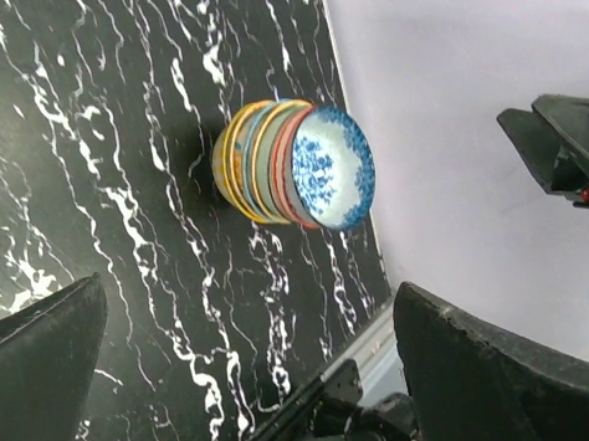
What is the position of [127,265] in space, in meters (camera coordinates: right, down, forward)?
(-0.155, 0.041, 0.441)

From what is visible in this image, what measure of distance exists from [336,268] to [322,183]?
224mm

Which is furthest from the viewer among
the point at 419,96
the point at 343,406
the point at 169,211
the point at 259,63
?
the point at 419,96

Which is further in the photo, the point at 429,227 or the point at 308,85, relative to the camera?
the point at 429,227

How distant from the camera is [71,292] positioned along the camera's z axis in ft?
0.396

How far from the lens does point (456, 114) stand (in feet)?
2.306

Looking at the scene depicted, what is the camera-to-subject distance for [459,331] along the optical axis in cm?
10.5

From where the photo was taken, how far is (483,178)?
714 millimetres

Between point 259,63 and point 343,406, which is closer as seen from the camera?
point 259,63

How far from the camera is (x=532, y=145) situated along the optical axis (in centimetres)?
41.6

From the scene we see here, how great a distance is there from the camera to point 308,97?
654 millimetres

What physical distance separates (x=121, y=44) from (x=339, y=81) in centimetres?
35.5

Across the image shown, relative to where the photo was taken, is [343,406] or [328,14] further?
[328,14]

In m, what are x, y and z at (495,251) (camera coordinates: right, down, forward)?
(0.295, 0.046, 0.744)

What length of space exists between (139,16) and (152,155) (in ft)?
0.436

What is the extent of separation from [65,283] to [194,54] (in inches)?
10.56

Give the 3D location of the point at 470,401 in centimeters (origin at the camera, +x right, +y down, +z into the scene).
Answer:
(3.5, 3.6, 9.9)

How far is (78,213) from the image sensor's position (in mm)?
405

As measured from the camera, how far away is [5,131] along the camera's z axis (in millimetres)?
360

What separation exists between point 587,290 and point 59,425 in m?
0.738

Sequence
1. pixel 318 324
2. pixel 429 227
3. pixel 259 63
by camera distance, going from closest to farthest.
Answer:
1. pixel 259 63
2. pixel 318 324
3. pixel 429 227

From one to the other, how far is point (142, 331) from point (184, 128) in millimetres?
207

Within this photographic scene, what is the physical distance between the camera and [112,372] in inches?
16.79
